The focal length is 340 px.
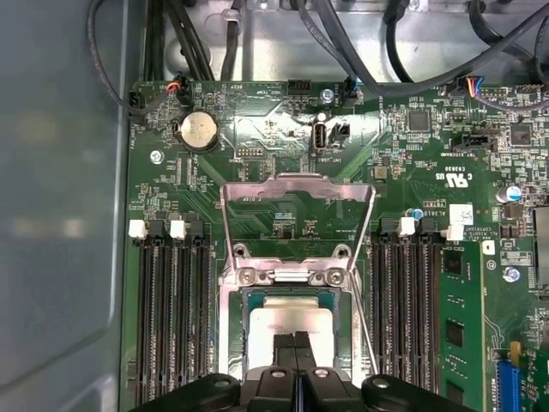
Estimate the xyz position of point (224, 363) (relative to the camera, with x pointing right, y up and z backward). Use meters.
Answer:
(-0.025, -0.081, -0.179)

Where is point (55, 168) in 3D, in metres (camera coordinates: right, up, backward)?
(-0.083, 0.016, -0.129)

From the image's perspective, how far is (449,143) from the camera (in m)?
0.190

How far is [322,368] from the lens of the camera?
11.3cm

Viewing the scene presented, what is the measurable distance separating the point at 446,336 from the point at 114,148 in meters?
0.195

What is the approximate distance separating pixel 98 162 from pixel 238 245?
0.080m

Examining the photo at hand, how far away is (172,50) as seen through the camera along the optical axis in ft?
0.688

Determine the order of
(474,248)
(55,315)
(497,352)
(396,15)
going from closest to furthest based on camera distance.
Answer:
(55,315) → (474,248) → (497,352) → (396,15)

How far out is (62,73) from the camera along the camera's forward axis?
0.433ft

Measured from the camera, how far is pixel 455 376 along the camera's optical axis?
163 mm

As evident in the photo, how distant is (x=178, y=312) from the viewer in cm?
17.9

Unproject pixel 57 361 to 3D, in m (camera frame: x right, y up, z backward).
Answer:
(-0.084, -0.059, -0.131)

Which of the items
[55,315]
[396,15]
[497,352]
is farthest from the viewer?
[396,15]

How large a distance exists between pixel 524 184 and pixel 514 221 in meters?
0.022

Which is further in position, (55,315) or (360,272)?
(360,272)

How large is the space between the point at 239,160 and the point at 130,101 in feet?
0.217

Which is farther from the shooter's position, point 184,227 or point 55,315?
point 184,227

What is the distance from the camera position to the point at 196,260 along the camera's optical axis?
181 mm

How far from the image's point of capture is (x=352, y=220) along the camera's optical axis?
0.611 feet

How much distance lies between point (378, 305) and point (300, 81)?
129mm

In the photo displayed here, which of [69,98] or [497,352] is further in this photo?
[497,352]

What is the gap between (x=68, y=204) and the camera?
0.138 metres

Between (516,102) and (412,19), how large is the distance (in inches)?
3.14
